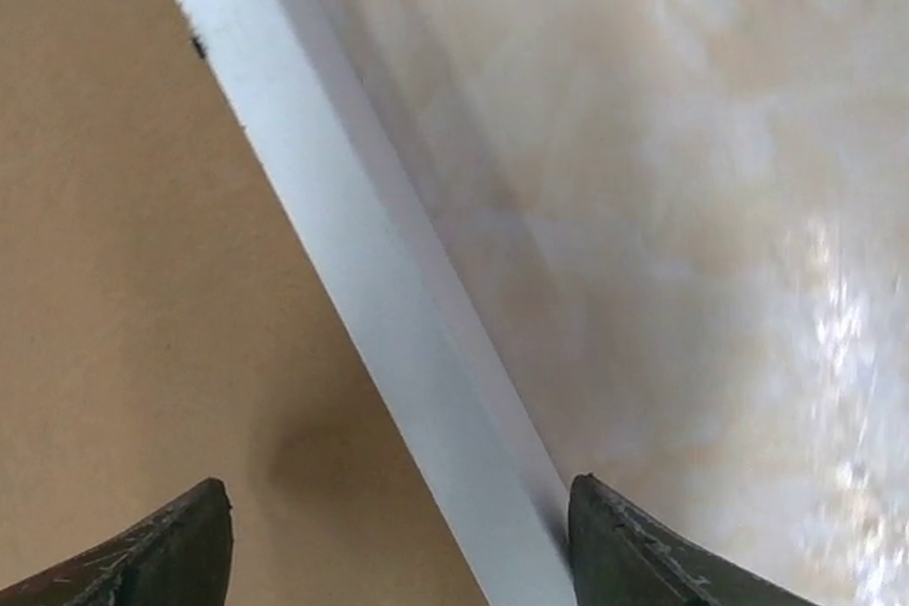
Is the white moulding @ (263,23) on the gripper's right or left side? -> left
how far in front of the tool tip is the white moulding @ (263,23), along the approach -> About 0.070 m, forward only.
